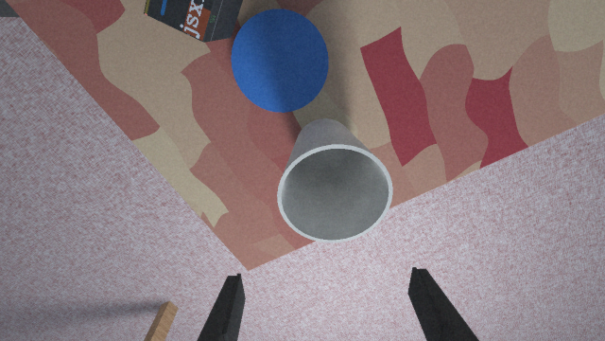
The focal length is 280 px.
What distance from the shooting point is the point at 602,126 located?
101.2 centimetres

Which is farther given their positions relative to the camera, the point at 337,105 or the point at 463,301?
the point at 463,301

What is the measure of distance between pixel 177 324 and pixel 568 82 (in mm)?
1759

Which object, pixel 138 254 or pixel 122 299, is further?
pixel 122 299

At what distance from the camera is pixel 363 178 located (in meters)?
0.260

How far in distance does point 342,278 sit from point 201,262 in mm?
658

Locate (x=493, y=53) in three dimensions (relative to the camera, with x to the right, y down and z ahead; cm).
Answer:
(17.9, -10.9, 26.4)

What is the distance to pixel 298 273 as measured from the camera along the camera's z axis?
4.348 feet

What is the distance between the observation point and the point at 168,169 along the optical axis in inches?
12.41

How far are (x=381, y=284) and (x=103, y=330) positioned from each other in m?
1.472

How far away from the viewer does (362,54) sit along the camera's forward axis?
0.263 metres

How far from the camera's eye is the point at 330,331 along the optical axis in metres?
1.521

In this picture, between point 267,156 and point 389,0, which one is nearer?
point 389,0

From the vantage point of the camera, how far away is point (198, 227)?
3.935 ft

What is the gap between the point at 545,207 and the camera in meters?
1.170

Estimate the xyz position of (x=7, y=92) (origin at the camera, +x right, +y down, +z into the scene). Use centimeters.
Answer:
(-98.0, -25.9, 93.8)

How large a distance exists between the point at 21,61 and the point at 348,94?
115.2cm
